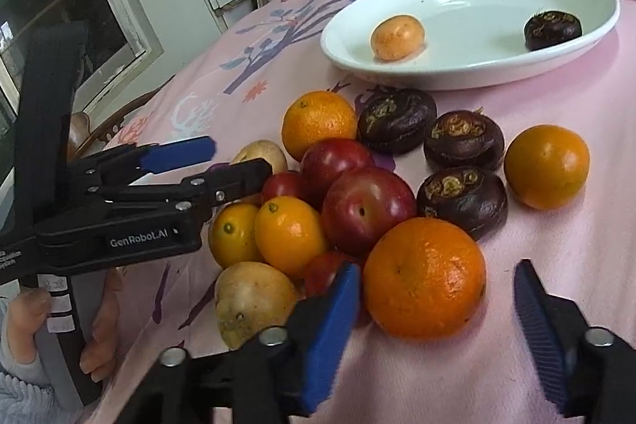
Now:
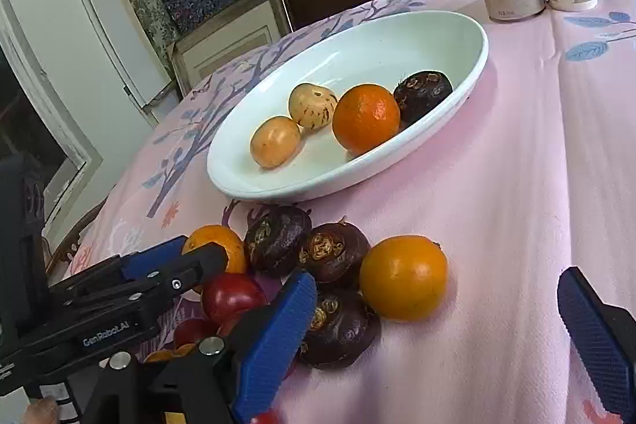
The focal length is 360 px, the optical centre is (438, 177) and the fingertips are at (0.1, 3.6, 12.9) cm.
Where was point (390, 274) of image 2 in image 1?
[542, 153]
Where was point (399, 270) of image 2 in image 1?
[550, 152]
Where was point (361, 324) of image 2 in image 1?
[500, 198]
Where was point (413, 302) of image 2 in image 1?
[559, 184]
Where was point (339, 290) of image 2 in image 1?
[475, 167]
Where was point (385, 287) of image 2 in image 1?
[538, 162]
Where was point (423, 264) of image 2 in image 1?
[572, 152]
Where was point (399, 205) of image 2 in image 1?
[528, 114]
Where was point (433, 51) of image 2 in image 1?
out of view
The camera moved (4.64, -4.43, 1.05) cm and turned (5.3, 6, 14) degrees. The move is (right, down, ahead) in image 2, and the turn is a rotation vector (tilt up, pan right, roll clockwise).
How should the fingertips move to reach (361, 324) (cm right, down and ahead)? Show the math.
In image 1: (500, 198)
Lens distortion: large, but it has little effect on this depth
With the camera's turn undone = (500, 198) rotated by (-5.3, -6, -14) degrees = (470, 220)
Shift in x = 470 - 361 = 109 px
Pixels from centre = 470 - 438 = 32 px
Depth = (focal length * move right - pixels from centre * move ahead) / shift = (360 * 4.64 - 32 * 1.05) / 109 = (1670.4 - 33.6) / 109 = 1636.8 / 109 = 15.0 cm
Right of the camera ≈ -3.5 cm
Down from the camera ≈ 6.6 cm
From the fingertips = (right, down, depth) - fingertips = (-3.5, 6.6, 15.0) - (0.1, 3.6, 12.9) = (-3.6, 3.0, 2.1) cm
Between the fingers? no
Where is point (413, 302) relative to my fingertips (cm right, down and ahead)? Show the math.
In image 1: (559, 184)
Lens distortion: small
With the camera's turn undone = (559, 184) rotated by (-5.3, -6, -14) degrees = (521, 192)
Shift in y = 192 - 302 = -110 px
Pixels from centre = 192 - 177 = 15 px
Depth = (focal length * move down - pixels from centre * move ahead) / shift = (360 * (-4.43) - 15 * 1.05) / (-110) = (-1594.8 - 15.75) / (-110) = -1610.55 / (-110) = 14.6 cm
Right of the camera ≈ -1.1 cm
Down from the camera ≈ 5.3 cm
From the fingertips = (right, down, depth) - fingertips = (-1.1, 5.3, 14.6) - (0.1, 3.6, 12.9) = (-1.2, 1.7, 1.7) cm
Between the fingers? no
